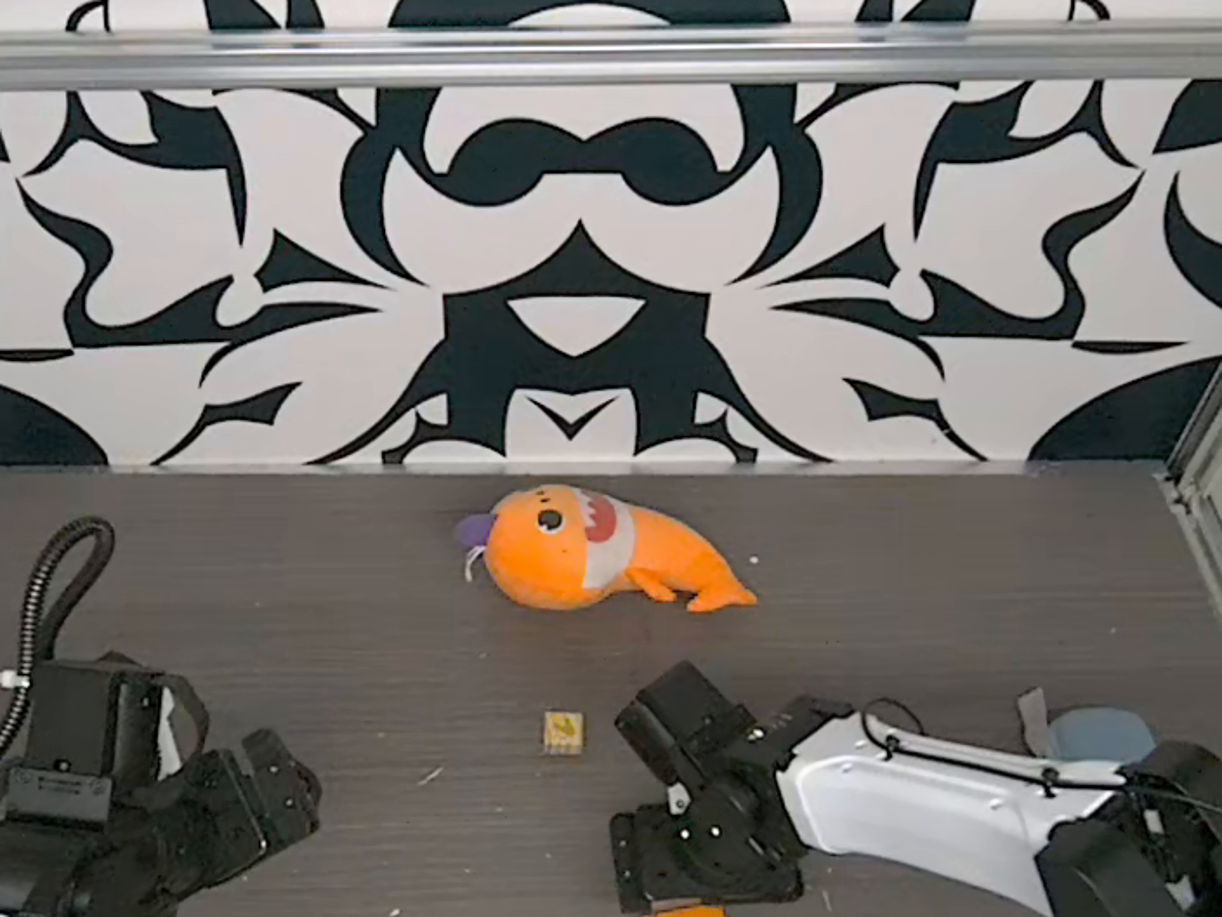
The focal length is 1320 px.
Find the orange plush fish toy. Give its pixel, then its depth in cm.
(540, 547), 106.8 cm
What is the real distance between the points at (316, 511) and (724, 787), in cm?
66.5
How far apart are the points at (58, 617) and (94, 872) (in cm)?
18.5
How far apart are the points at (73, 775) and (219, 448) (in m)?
0.688
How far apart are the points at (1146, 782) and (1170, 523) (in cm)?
78.0
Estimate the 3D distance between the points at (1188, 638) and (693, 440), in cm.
46.7
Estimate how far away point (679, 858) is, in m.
0.860
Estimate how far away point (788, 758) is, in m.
0.688
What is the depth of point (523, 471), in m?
1.277
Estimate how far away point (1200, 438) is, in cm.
123.0
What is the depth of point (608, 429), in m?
1.253
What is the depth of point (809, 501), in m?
1.273
